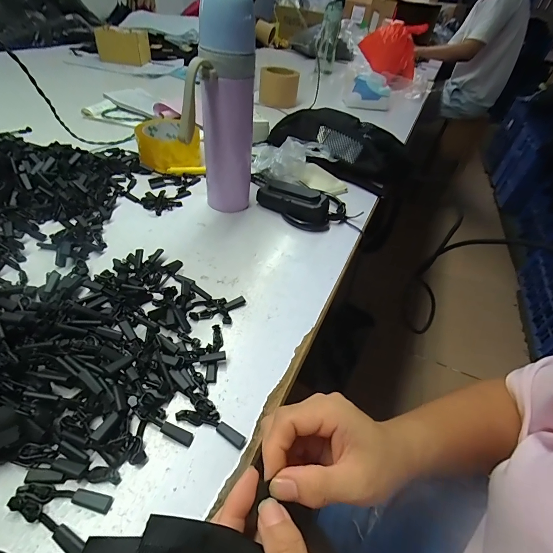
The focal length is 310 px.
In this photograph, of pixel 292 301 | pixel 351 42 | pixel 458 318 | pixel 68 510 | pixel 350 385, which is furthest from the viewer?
pixel 458 318

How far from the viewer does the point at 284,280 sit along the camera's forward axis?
0.37 m

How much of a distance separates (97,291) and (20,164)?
9.69 inches

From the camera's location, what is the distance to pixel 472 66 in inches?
66.56

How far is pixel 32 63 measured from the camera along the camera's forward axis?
3.019 ft

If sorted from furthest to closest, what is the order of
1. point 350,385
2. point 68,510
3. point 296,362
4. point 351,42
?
point 351,42 → point 350,385 → point 296,362 → point 68,510

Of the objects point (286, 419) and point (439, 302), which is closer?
point (286, 419)

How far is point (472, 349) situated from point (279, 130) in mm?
1474

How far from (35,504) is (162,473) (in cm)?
7.6

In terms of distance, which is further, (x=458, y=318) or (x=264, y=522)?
(x=458, y=318)

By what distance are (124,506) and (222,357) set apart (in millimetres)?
121

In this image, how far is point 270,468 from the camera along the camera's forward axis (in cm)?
18.7

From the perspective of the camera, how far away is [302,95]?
1.07 m

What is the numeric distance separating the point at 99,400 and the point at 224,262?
195mm

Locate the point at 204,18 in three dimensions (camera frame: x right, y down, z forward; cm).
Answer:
(-7.5, -26.8, 32.1)

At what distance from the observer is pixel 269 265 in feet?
1.28

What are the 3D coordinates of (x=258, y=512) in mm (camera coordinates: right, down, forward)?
(-10, 134, 175)

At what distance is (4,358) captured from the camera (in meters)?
0.24

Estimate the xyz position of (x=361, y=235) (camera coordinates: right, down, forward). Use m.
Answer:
(0.125, -0.060, 0.454)

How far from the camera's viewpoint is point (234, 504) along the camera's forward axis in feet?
0.56

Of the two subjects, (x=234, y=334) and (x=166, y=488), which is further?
(x=234, y=334)

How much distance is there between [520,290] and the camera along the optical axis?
5.068ft

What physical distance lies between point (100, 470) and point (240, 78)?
0.39 m
